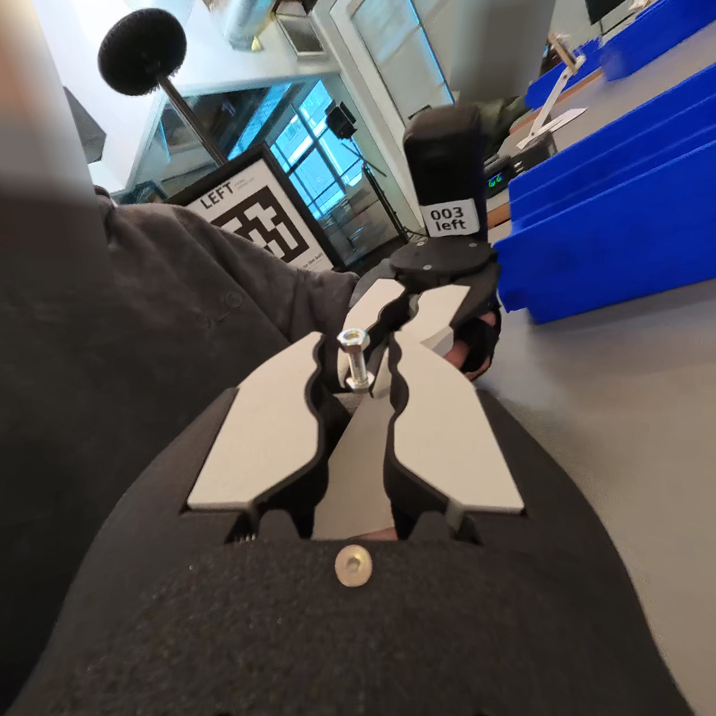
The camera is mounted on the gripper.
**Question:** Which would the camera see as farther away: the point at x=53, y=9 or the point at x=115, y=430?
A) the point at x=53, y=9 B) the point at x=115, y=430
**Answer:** A) the point at x=53, y=9

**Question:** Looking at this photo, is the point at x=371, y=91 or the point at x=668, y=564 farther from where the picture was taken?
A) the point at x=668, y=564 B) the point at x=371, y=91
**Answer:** B) the point at x=371, y=91

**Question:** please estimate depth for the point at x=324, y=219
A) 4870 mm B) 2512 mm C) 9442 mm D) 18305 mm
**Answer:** A) 4870 mm

